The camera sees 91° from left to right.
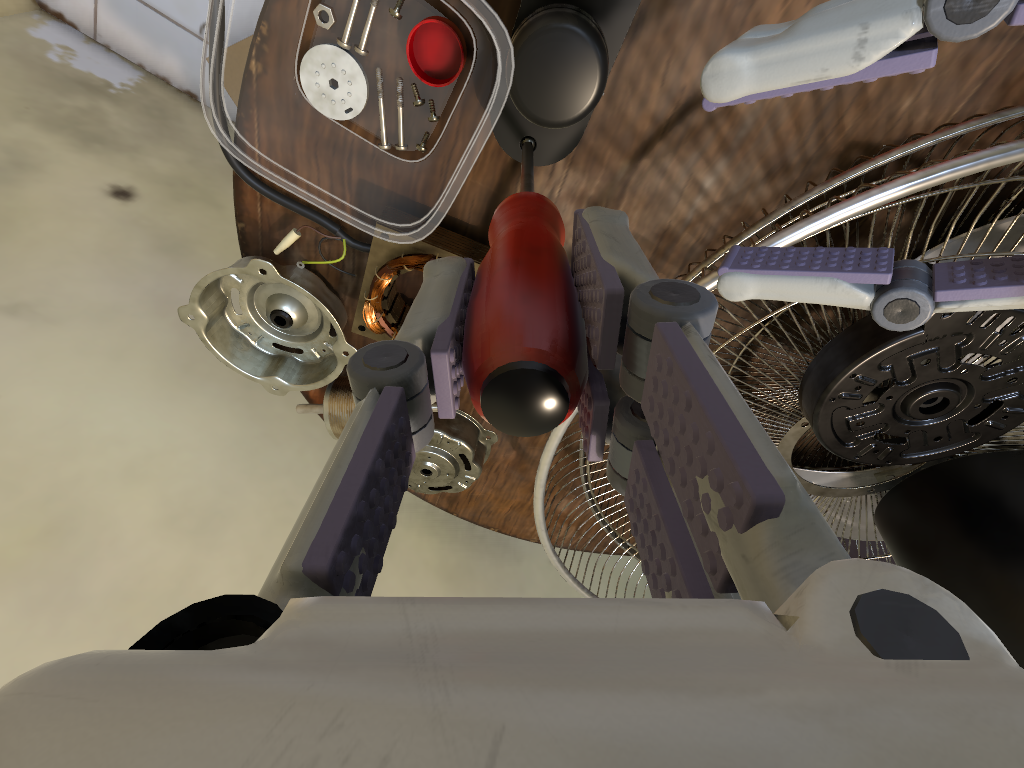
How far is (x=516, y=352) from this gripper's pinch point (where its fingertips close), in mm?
34

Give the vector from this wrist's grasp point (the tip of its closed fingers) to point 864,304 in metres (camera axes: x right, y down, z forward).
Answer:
(0.104, -0.007, 0.025)

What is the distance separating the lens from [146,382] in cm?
53.8

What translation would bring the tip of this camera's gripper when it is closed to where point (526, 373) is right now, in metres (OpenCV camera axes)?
(0.000, 0.015, -0.034)

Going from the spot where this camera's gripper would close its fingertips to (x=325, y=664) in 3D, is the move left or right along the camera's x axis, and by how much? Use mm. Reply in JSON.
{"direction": "left", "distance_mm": 17}

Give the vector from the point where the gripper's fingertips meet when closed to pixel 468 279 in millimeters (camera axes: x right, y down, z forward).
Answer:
(-14, -10, 1)

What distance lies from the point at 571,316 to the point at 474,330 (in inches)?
0.82

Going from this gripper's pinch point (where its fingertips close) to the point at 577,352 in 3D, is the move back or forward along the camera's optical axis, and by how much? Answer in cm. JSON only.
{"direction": "back", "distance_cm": 2.6}

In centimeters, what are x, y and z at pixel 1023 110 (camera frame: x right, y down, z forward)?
(20.7, -11.1, 20.5)

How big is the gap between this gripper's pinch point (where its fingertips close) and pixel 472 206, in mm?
234

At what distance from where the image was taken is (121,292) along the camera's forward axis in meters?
0.585

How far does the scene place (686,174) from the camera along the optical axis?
31.3cm

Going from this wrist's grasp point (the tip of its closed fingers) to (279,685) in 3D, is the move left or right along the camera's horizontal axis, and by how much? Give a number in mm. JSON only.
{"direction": "left", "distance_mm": 19}

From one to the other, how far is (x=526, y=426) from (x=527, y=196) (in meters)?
0.094

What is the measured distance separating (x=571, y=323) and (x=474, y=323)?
2.2 cm

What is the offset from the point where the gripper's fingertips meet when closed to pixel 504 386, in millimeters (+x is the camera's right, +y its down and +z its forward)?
(-4, 17, -33)

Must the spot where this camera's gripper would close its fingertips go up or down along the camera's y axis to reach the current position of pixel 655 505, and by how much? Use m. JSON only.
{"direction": "down", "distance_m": 0.038}

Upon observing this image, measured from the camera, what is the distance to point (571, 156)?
1.021 ft

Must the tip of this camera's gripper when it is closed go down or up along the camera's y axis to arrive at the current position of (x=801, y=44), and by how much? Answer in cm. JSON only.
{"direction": "up", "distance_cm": 6.1}

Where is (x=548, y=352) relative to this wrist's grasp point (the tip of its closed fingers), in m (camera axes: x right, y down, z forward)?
(0.004, 0.011, -0.032)
